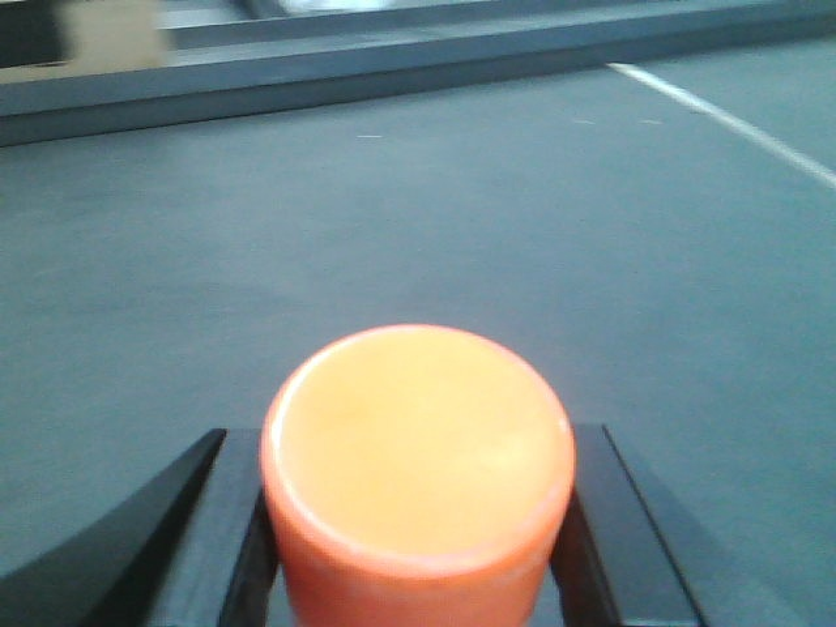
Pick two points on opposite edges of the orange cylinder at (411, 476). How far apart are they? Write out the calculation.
Actual size ≈ 4.5 cm
Edges: (264, 476), (572, 476)
Size in the image = 572 - 264 = 308 px
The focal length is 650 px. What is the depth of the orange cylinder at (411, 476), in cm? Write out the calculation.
Depth = focal length · actual size / size in the image = 650 · 4.5 / 308 = 9.5 cm
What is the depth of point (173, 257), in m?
0.64
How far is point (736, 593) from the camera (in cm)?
7.6
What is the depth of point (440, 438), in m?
0.10
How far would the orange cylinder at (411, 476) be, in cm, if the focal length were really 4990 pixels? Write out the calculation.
Depth = focal length · actual size / size in the image = 4990 · 4.5 / 308 = 72.9 cm
